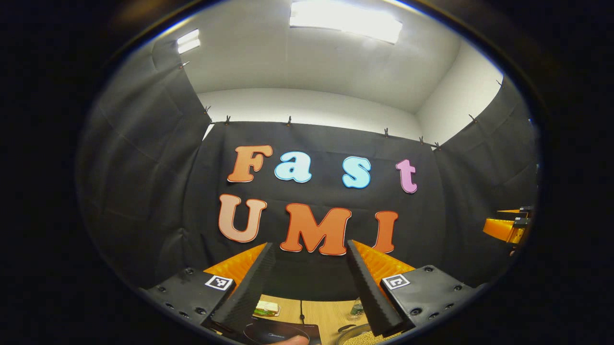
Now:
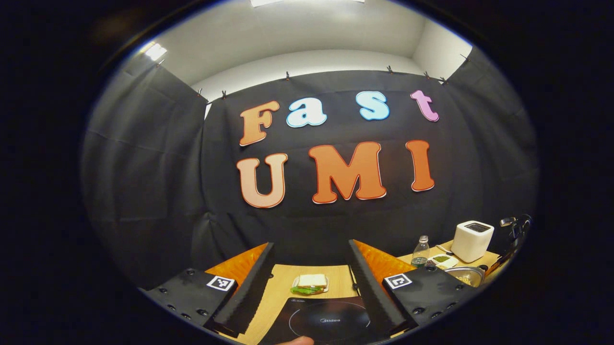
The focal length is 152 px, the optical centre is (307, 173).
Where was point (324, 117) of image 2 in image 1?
[309, 176]
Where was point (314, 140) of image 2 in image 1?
[294, 195]
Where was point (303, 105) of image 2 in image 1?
[293, 159]
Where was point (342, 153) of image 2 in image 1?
[316, 213]
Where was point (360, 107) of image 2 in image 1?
[344, 173]
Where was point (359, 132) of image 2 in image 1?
[336, 197]
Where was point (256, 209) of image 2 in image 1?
[228, 239]
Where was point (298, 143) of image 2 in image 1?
[279, 194]
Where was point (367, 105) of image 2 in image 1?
[351, 172]
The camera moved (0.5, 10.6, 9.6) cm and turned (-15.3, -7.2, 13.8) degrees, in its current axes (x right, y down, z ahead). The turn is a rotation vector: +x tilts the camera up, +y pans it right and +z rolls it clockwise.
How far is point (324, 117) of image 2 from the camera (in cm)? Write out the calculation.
Match in image 1: (309, 176)
Lens distortion: too large to triangulate
Depth: about 76.5 cm
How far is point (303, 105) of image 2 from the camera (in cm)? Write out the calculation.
Match in image 1: (293, 159)
Lens distortion: too large to triangulate
Depth: about 82.8 cm
